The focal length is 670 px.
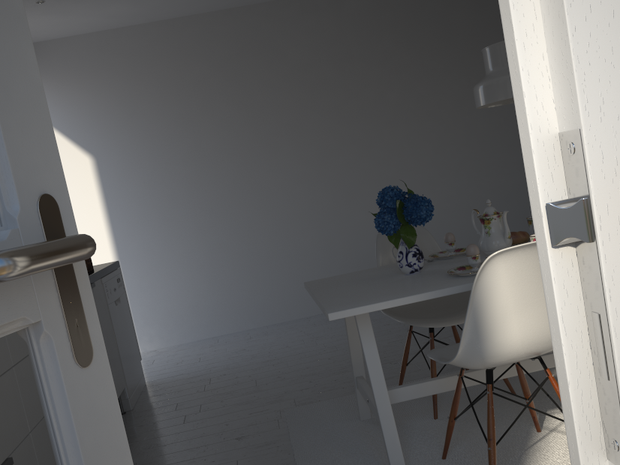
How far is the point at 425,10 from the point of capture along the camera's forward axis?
5547 mm

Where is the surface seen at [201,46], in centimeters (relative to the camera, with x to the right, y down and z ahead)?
(-86, -148, 537)

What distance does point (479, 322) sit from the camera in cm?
198

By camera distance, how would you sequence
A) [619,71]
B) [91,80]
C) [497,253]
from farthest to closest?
[91,80] > [497,253] > [619,71]

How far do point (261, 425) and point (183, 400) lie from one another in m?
0.85

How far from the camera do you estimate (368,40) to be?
18.1ft

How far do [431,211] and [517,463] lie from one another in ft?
3.12

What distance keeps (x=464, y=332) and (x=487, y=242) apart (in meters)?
0.70

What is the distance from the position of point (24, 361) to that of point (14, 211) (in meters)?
1.78

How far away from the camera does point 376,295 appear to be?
2.30 meters

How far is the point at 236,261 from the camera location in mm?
5488

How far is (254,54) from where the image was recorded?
542cm

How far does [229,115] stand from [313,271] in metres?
1.45

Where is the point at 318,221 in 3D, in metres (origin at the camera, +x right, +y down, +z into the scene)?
(0.07, -0.09, 5.54)

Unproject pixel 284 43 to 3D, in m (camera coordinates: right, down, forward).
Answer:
(-0.20, -1.52, 5.44)

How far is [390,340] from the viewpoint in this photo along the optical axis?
4264mm

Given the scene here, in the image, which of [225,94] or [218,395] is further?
[225,94]

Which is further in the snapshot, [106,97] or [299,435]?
[106,97]

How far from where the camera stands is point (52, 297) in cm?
78

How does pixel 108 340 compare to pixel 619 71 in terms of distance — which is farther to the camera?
pixel 108 340

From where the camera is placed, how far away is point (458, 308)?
301cm

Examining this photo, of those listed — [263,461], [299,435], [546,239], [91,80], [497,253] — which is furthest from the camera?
[91,80]

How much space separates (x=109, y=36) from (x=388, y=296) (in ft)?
13.0
